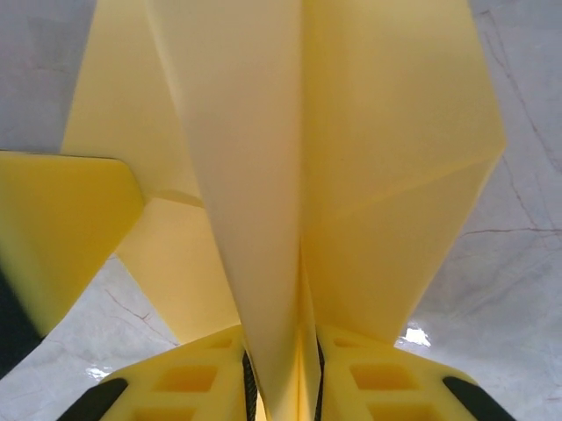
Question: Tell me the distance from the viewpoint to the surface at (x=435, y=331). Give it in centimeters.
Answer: 9.9 cm

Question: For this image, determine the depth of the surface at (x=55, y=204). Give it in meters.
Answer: 0.066 m

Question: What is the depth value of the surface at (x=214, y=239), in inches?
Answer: 4.0 in

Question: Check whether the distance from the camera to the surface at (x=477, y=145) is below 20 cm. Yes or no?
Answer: yes

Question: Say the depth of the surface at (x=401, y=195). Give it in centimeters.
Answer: 9.1 cm

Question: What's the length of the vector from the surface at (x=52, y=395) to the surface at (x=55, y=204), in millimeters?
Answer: 114 mm

